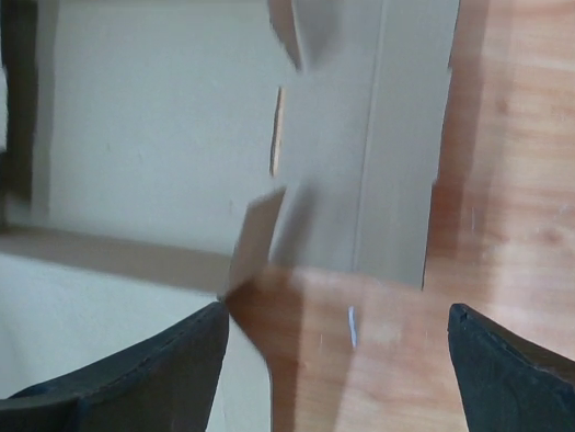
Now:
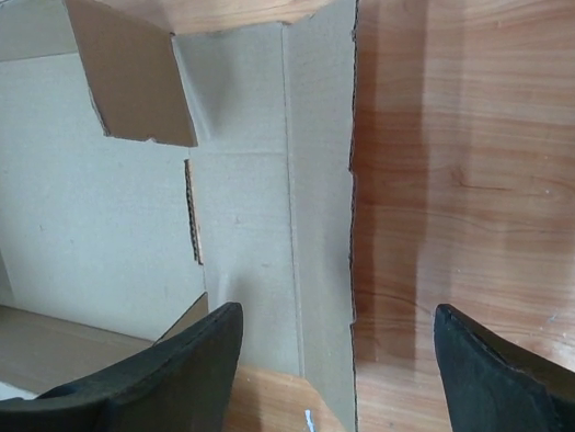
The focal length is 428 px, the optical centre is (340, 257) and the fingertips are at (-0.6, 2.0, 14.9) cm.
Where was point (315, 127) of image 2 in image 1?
[404, 60]
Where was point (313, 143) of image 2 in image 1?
[400, 75]
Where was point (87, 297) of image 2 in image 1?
[141, 212]
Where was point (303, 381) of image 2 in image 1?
[352, 278]
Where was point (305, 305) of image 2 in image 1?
[367, 208]
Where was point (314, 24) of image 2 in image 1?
out of view
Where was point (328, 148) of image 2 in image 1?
[412, 80]
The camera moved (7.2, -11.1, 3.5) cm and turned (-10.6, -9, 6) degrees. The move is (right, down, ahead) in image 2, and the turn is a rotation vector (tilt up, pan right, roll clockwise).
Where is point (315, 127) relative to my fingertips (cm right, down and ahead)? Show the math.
Same point in image 1: (404, 60)
Lens distortion: small
With the camera's turn undone = (404, 60) rotated by (10.6, 9, -6) degrees = (458, -66)
Disparity in y = -66 - 127 = -193 px
Pixels from centre = -66 - 257 = -323 px
Depth = (focal length · move down - pixels from centre · move ahead) / disparity = (428 · (-11.1) - (-323) · 3.5) / (-193) = (-4750.8 - (-1130.5)) / (-193) = -3620.3 / (-193) = 18.8 cm
Right of the camera = (x - centre x) · depth / focal length = (315 - 340) · 18.8 / 428 = -1.1 cm
Down from the camera = (y - centre y) · depth / focal length = (127 - 257) · 18.8 / 428 = -5.7 cm
Offset = (right, down, depth) - fingertips = (-1.1, -5.7, 18.8) - (-0.6, 2.0, 14.9) = (-0.5, -7.7, 3.9) cm
Is that point where the fingertips would close? no
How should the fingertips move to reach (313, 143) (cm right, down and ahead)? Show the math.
Same point in image 1: (400, 75)
Lens distortion: small
With the camera's turn undone = (400, 75) rotated by (10.6, 9, -6) degrees = (454, -46)
Disparity in y = -46 - 143 = -189 px
Pixels from centre = -46 - 257 = -303 px
Depth = (focal length · move down - pixels from centre · move ahead) / disparity = (428 · (-11.1) - (-303) · 3.5) / (-189) = (-4750.8 - (-1060.5)) / (-189) = -3690.3 / (-189) = 19.5 cm
Right of the camera = (x - centre x) · depth / focal length = (313 - 340) · 19.5 / 428 = -1.2 cm
Down from the camera = (y - centre y) · depth / focal length = (143 - 257) · 19.5 / 428 = -5.2 cm
Offset = (right, down, depth) - fingertips = (-1.2, -5.2, 19.5) - (-0.6, 2.0, 14.9) = (-0.6, -7.2, 4.6) cm
Is that point where the fingertips would close? no
